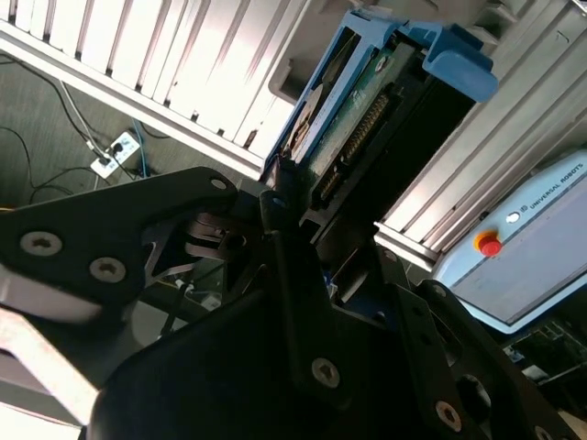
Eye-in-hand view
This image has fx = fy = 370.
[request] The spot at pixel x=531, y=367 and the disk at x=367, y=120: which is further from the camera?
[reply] The spot at pixel x=531, y=367
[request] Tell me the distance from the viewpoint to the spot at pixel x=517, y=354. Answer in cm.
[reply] Approximately 186cm
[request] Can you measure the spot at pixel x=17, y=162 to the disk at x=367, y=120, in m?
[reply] Approximately 1.80m
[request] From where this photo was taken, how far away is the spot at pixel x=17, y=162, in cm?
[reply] Approximately 148cm
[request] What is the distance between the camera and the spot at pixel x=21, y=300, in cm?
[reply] Approximately 6cm
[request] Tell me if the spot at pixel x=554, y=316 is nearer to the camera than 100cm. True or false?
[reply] False
